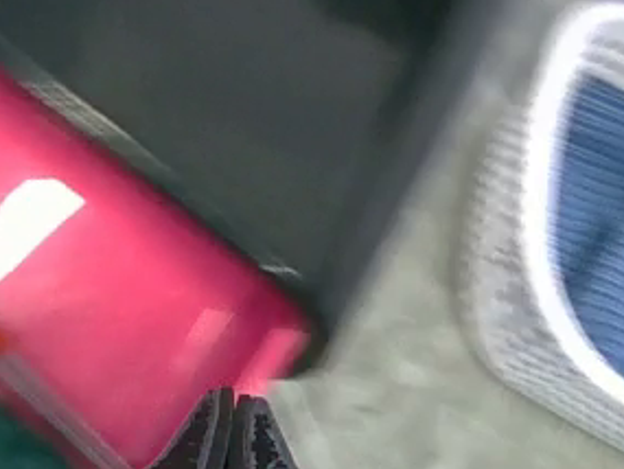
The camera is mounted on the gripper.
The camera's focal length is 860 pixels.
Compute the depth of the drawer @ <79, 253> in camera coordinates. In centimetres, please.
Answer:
24.4 centimetres
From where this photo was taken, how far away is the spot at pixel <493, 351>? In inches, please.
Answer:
17.6 inches
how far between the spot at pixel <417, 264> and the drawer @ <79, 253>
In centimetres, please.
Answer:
26.1 centimetres
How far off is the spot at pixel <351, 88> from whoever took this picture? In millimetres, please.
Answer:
240 millimetres
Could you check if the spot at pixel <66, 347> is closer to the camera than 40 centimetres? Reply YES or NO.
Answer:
YES
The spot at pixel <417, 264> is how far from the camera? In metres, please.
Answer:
0.474 metres
